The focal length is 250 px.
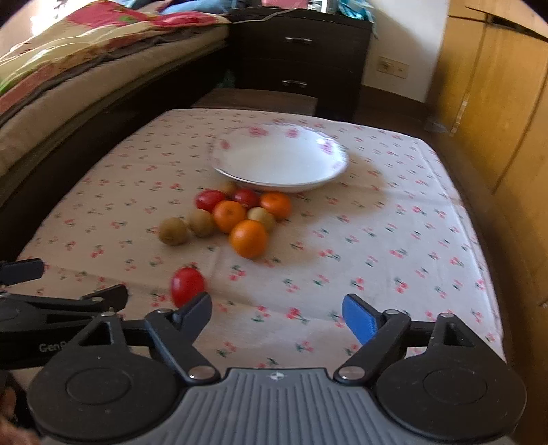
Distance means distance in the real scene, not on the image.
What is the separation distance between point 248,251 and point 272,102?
1.477ft

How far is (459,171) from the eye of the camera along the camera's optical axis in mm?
830

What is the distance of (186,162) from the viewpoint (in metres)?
0.35

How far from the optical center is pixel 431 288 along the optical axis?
0.745 ft

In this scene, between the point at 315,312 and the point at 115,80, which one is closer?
the point at 315,312

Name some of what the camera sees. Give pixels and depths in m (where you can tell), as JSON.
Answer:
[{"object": "wooden wardrobe", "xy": [496, 119]}, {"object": "white floral bowl", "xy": [281, 160], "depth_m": 0.351}]

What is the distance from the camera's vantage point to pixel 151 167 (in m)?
0.33

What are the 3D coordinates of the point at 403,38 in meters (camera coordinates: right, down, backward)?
(0.675, -1.054, -0.914)

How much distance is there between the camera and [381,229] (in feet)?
0.92

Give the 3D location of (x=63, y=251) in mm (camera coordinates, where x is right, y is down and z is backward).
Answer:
(-250, 16, -221)

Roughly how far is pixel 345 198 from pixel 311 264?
11.4 cm

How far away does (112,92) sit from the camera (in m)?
0.37

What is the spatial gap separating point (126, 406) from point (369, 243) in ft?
0.86

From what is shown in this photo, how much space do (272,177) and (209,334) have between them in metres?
0.21

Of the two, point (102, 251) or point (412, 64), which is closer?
point (102, 251)

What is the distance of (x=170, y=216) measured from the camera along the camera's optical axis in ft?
0.90

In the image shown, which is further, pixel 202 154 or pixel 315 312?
pixel 202 154

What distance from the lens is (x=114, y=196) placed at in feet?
0.94
